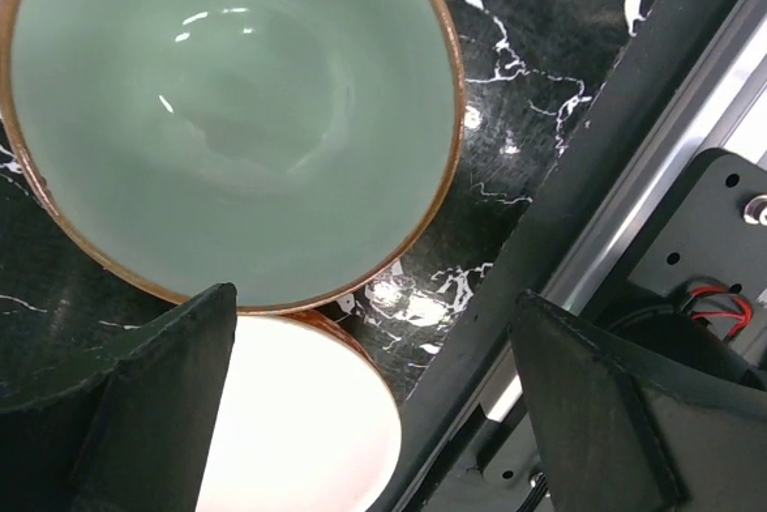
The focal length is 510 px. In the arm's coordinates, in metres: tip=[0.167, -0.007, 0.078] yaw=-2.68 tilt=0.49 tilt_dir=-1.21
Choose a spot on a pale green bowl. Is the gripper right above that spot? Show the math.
Pale green bowl: at (228, 101)
Spot straight below the gripper: (368, 289)
Error right in the image ≈ -0.046 m
Error up in the image ≈ 0.051 m
Image right, in the arm's axes = (cos(yaw), sin(yaw)) = (cos(-2.68), sin(-2.68)) = (-0.895, -0.445)
Image up, in the arm's axes = (-sin(yaw), cos(yaw)) = (0.445, -0.895)
Move = error right · image right + error up · image up = -0.046 · (-0.895, -0.445) + 0.051 · (0.445, -0.895) = (0.064, -0.025) m
Target = tip + move = (0.167, -0.007) + (0.064, -0.025) = (0.231, -0.032) m
Length of the move = √(0.064² + (-0.025)²) = 0.069 m
Lined up (within 0.02 m)? 0.069 ≥ 0.02, so no
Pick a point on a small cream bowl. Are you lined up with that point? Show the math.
Small cream bowl: at (294, 440)
Spot straight below the gripper: (368, 289)
Error right in the image ≈ -0.033 m
Error up in the image ≈ -0.096 m
Image right, in the arm's axes = (cos(yaw), sin(yaw)) = (cos(-2.68), sin(-2.68)) = (-0.895, -0.445)
Image up, in the arm's axes = (-sin(yaw), cos(yaw)) = (0.445, -0.895)
Move = error right · image right + error up · image up = -0.033 · (-0.895, -0.445) + (-0.096) · (0.445, -0.895) = (-0.013, 0.101) m
Target = tip + move = (0.167, -0.007) + (-0.013, 0.101) = (0.154, 0.094) m
Length of the move = √((-0.013)² + 0.101²) = 0.102 m
Lined up (within 0.02 m)? 0.102 ≥ 0.02, so no
